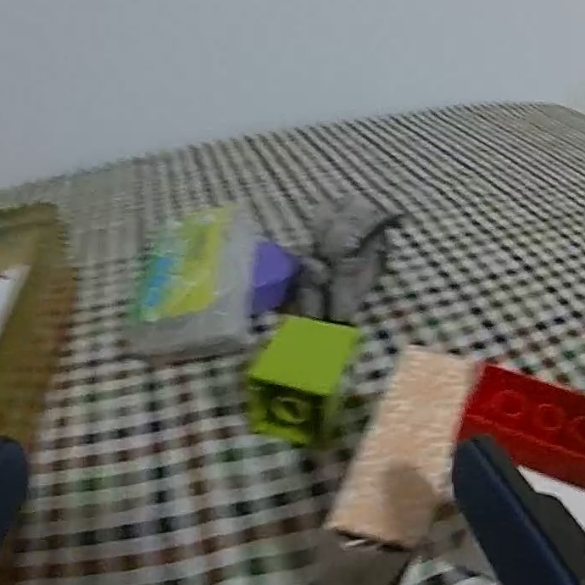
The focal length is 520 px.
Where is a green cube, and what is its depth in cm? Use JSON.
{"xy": [293, 376], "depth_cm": 16.5}
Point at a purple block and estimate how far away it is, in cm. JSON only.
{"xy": [275, 265], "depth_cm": 24.2}
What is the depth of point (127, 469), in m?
0.174
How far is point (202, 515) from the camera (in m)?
0.156
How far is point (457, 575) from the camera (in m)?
0.129
